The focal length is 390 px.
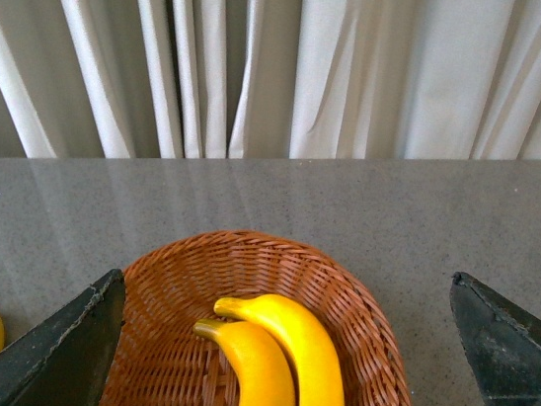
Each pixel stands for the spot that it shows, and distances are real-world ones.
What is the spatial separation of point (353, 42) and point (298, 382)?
41.8cm

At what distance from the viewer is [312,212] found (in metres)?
0.52

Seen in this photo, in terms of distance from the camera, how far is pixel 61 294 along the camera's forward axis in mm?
396

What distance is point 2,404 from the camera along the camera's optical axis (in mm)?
57

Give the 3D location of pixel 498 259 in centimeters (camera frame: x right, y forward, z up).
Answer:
(25.6, 45.0, -6.3)

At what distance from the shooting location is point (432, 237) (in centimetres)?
48.0

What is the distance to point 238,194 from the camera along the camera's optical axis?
555mm

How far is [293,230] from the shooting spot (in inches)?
19.23

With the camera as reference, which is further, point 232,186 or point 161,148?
point 161,148

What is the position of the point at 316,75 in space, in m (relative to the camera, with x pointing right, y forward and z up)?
(0.063, 0.539, 0.175)

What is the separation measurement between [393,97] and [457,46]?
0.11m

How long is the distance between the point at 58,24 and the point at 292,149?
1.283 ft

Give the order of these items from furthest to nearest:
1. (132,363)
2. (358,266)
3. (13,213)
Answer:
(13,213) > (358,266) > (132,363)

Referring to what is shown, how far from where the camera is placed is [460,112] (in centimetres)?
58.2

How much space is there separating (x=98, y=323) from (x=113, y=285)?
10 millimetres

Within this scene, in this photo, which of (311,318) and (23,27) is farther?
(23,27)

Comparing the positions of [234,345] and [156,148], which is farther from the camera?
[156,148]

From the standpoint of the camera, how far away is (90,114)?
62.7 centimetres

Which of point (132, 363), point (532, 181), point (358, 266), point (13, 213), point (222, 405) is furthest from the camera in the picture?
point (532, 181)

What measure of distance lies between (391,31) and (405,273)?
1.067ft

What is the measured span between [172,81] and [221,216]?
218 millimetres

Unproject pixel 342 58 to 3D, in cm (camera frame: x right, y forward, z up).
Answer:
(9.6, 52.6, 19.4)

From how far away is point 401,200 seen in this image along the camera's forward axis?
0.55 metres
